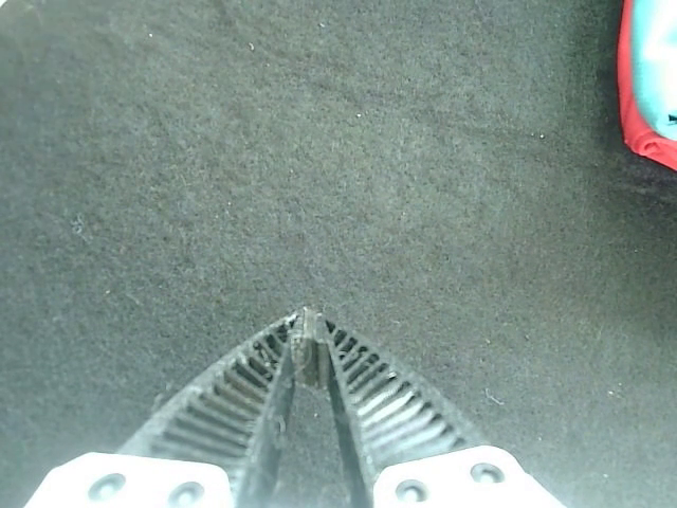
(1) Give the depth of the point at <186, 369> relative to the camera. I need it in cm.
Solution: 14.4 centimetres.
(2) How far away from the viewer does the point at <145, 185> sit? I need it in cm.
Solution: I'd say 15.4 centimetres.
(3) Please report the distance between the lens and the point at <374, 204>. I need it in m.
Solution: The depth is 0.165 metres.
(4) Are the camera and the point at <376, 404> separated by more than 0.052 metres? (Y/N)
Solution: Y.
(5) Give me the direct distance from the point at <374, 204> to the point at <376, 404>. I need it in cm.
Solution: Straight line: 8.4 centimetres.
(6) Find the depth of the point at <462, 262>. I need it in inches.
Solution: Roughly 6.5 inches from the viewpoint.
